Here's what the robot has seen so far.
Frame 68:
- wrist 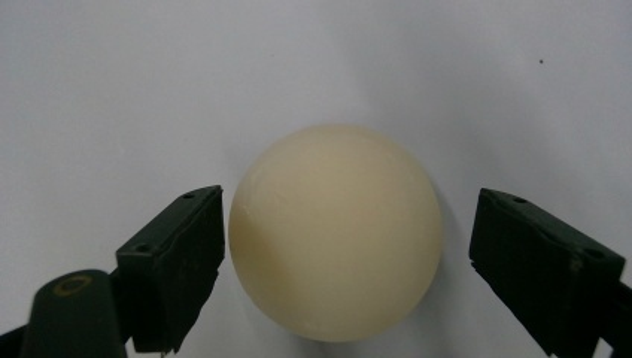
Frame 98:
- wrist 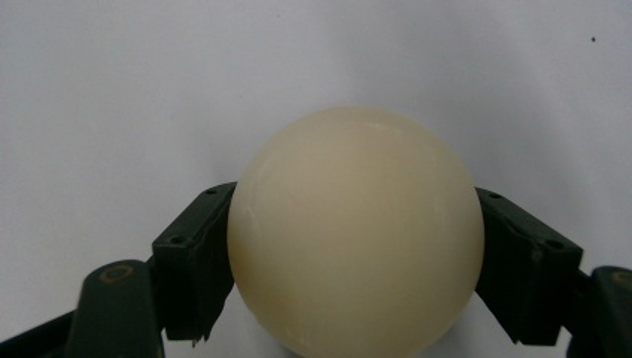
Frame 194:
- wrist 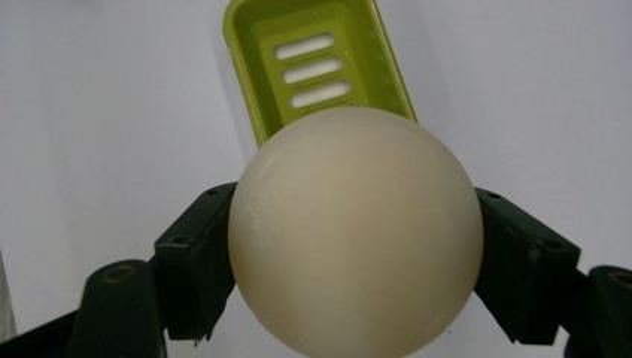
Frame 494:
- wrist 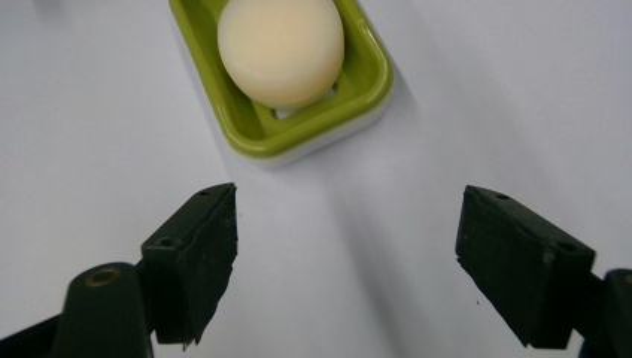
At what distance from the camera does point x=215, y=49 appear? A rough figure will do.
Around 19 centimeters.
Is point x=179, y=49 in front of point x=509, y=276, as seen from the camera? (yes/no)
no
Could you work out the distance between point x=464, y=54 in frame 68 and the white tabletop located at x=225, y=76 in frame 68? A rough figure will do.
About 10 centimeters.
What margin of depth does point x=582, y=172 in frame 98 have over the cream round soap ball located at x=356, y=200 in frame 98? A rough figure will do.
by 4 centimeters
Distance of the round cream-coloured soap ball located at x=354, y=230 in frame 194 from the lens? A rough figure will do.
The camera is 7 centimeters from the round cream-coloured soap ball located at x=354, y=230 in frame 194.
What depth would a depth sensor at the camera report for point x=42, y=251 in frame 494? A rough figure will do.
20 centimeters or so.
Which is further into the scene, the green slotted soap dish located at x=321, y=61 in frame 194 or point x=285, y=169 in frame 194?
The green slotted soap dish located at x=321, y=61 in frame 194 is further.
